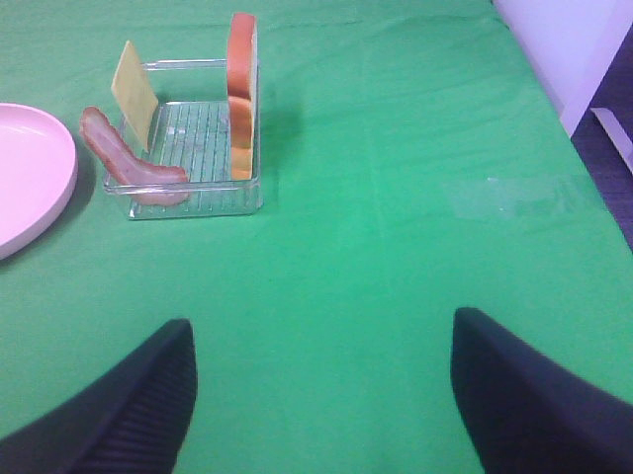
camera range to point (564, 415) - 0.071 meters
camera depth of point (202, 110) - 0.556 meters
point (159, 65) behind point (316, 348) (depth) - 0.175 meters
